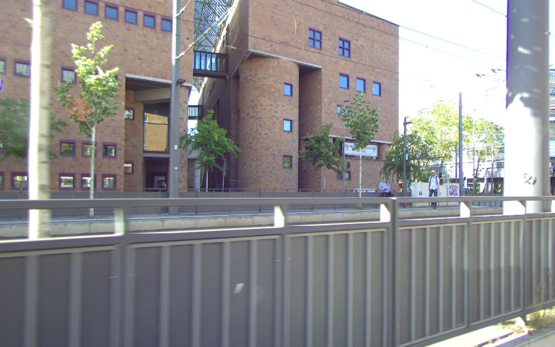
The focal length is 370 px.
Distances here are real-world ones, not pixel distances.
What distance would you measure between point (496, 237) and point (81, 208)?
1267 centimetres

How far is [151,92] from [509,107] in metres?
27.5

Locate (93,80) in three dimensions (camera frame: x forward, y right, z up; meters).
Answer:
(11.00, -5.49, 2.66)

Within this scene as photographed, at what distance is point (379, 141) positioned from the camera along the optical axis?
142 ft

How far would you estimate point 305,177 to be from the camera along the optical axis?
39170mm

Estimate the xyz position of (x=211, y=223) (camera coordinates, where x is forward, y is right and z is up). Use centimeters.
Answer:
(1179, -213, -153)

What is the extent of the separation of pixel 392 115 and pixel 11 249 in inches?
1659

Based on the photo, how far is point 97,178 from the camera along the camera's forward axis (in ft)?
77.9

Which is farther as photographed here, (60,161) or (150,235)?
(60,161)

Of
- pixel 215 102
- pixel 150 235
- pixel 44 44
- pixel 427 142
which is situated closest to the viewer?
pixel 44 44

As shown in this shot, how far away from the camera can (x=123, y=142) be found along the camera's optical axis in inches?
1101

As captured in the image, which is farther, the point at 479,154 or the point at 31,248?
the point at 479,154

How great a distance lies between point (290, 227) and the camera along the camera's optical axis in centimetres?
1130

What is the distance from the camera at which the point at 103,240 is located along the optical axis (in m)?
8.20

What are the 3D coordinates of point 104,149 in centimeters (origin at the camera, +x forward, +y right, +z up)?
(2746, -1293, 171)

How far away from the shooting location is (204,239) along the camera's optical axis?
8429 millimetres

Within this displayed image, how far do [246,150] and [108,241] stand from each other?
27.2 metres

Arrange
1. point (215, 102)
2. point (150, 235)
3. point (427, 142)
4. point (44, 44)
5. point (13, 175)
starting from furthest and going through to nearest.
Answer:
1. point (427, 142)
2. point (215, 102)
3. point (13, 175)
4. point (150, 235)
5. point (44, 44)

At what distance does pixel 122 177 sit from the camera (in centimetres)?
2458

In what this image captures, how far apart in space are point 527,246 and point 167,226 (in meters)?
9.78

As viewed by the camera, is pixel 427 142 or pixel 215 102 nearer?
pixel 215 102

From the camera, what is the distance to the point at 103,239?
27.4ft

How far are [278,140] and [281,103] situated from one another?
11.2ft
